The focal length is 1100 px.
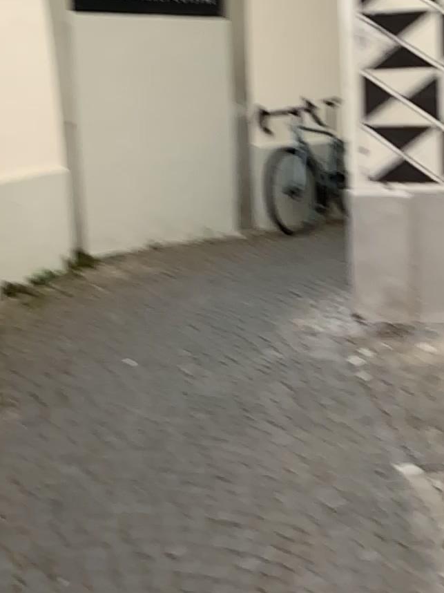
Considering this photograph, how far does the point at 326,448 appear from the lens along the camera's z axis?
3946 millimetres

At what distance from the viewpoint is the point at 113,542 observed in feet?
10.8

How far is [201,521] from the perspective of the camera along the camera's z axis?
3420 mm

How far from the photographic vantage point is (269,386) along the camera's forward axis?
460 centimetres
